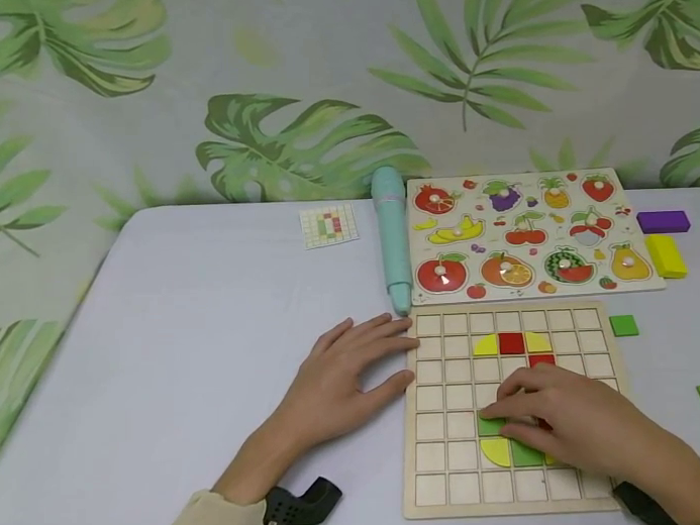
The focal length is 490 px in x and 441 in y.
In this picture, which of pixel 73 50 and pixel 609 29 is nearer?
pixel 609 29

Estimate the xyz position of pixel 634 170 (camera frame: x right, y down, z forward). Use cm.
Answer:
(39.5, -14.2, 61.3)

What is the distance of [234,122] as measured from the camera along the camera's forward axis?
599mm

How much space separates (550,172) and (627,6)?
0.878 ft

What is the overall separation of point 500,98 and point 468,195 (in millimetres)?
156

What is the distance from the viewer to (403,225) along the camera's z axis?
0.609 metres

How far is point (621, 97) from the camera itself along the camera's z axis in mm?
519

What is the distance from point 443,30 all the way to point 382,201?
0.238 metres

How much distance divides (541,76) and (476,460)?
0.445m

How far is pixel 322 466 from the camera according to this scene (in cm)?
46.4

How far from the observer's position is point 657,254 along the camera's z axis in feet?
1.690

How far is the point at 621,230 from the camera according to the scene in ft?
1.845

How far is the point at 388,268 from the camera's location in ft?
1.873

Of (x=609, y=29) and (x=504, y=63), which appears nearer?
(x=609, y=29)

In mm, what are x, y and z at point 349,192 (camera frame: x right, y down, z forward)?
(0, -106, 676)

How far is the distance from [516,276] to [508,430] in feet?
0.643

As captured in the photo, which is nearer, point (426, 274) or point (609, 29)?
point (609, 29)

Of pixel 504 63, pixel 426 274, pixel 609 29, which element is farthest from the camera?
pixel 426 274

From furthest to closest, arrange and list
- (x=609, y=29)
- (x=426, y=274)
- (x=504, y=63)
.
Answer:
(x=426, y=274) → (x=504, y=63) → (x=609, y=29)

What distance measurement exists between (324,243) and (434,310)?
18.1 cm

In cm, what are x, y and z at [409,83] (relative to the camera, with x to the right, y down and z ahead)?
(6.4, -22.0, 52.4)

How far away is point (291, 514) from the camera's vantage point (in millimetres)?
427

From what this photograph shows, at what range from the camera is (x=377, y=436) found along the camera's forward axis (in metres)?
0.475
